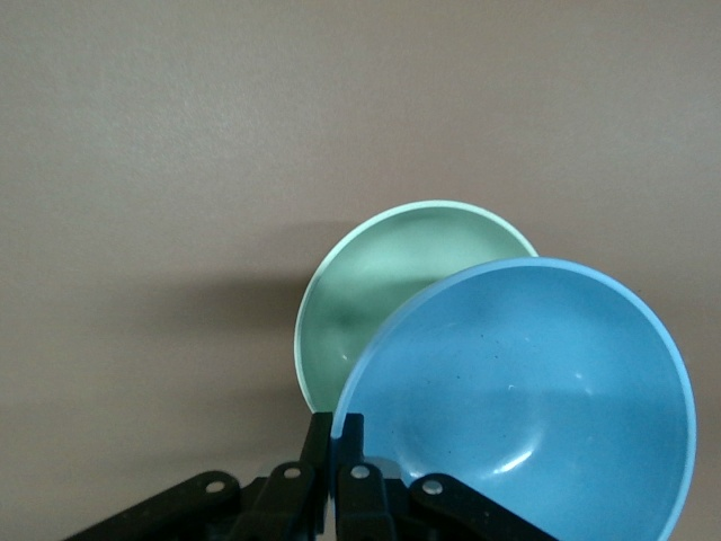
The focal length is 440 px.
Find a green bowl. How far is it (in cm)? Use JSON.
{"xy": [379, 295], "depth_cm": 24.7}
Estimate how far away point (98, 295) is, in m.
0.23
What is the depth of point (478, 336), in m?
0.17
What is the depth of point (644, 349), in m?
0.15
